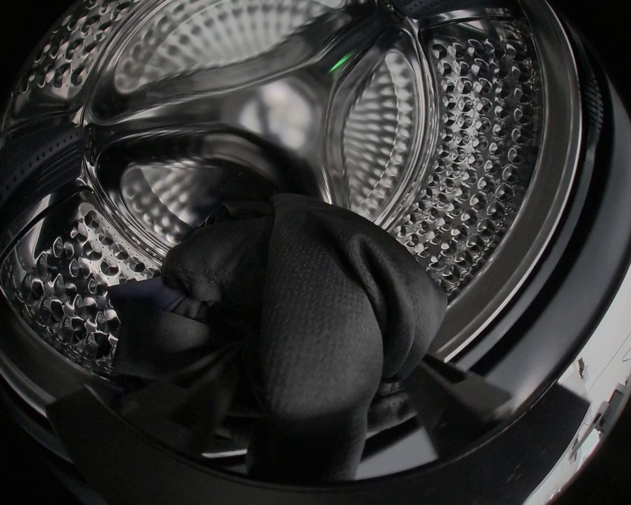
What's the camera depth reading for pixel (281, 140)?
Around 6.1 inches.

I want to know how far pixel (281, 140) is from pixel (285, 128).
Just about 0.5 inches.

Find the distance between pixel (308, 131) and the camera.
6.2 inches.

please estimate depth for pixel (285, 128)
5.9 inches.

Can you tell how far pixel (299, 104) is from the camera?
The depth is 5.4 inches.

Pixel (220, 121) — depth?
That's 5.0 inches.

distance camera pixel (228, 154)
Depth: 6.0 inches.

